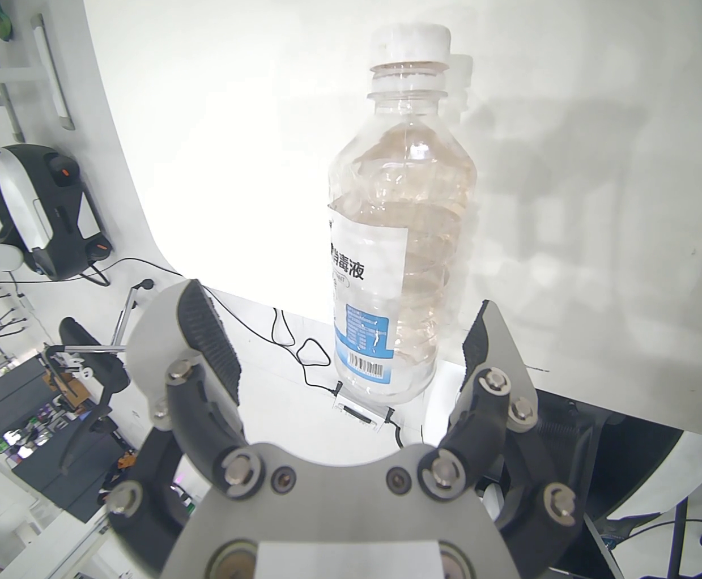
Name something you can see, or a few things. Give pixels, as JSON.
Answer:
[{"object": "clear bottle", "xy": [396, 226]}]

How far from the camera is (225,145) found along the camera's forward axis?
0.189 metres

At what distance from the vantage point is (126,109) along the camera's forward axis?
0.684ft

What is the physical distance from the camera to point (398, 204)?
3.87 inches

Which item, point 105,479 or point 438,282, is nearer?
point 438,282

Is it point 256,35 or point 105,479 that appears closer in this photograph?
point 256,35

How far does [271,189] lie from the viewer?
0.634ft

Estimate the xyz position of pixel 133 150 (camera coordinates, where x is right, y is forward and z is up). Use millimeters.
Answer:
(-198, 229, 126)

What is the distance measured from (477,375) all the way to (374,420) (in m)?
1.312

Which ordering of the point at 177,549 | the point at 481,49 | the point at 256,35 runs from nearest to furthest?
the point at 177,549 → the point at 481,49 → the point at 256,35

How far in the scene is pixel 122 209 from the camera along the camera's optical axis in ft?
4.140

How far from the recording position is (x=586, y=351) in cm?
16.2

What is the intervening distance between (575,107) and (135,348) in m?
0.198

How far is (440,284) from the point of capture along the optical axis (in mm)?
123

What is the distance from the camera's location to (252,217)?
0.700 ft

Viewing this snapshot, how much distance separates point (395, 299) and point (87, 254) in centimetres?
196.0

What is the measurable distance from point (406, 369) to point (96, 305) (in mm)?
2602

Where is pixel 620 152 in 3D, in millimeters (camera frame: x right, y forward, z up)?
(119, 111, 60)
